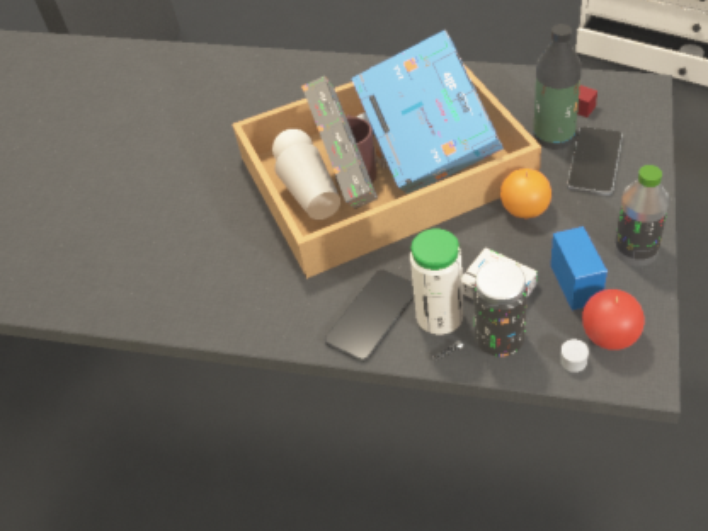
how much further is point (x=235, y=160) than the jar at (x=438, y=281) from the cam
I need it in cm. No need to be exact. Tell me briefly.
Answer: 37 cm, approximately.
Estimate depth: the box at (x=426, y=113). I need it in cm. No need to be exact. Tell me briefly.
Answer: Roughly 128 cm.
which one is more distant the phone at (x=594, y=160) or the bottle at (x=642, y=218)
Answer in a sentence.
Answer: The phone sits farther back.
